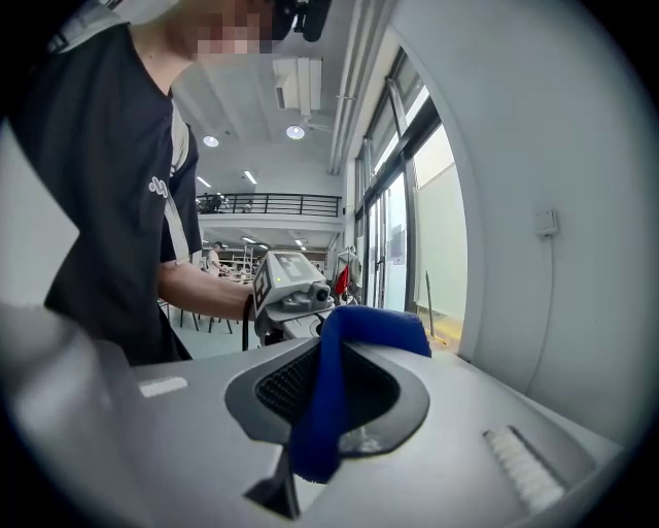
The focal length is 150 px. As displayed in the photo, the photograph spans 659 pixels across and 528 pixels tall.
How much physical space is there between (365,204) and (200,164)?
5795mm

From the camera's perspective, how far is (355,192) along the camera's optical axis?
4.271m

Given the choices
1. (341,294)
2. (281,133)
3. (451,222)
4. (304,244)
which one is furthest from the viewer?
(304,244)

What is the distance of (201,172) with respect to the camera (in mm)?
4147

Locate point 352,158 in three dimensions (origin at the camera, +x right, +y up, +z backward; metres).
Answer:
(0.612, 3.182, -4.277)

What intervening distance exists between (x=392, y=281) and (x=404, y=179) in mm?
1276

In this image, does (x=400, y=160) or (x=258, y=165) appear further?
(x=258, y=165)

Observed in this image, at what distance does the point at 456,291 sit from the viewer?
973mm

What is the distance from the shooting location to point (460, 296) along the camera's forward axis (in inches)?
36.56

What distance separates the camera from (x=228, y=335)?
7.247 feet

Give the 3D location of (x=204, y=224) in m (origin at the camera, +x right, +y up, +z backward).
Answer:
(-4.586, 1.352, -4.609)

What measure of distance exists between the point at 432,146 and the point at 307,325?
1850mm

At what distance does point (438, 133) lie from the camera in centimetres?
105.4

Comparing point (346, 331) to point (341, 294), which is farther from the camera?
point (341, 294)

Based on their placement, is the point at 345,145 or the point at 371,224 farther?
the point at 345,145

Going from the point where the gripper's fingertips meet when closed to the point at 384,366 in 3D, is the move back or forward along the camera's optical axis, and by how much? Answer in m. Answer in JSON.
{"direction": "back", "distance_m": 0.041}

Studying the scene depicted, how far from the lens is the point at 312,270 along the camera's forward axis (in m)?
0.224

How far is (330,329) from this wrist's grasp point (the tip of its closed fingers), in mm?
12

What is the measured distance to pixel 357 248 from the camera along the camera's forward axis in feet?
12.861

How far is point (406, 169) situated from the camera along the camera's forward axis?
154.1cm

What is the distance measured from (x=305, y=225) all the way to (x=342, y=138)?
286.5 centimetres

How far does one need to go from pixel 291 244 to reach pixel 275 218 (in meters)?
1.810

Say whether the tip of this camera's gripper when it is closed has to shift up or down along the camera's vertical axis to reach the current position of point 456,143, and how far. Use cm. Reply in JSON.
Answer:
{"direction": "up", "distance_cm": 67.9}

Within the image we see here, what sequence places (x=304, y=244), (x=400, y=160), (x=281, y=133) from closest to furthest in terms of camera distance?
(x=400, y=160) < (x=281, y=133) < (x=304, y=244)

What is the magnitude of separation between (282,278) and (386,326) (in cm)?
13.0

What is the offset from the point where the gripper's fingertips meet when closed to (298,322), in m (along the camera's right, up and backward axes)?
(-0.033, -0.017, -0.068)

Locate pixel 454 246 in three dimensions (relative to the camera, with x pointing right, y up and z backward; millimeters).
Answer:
(929, 115, -1016)
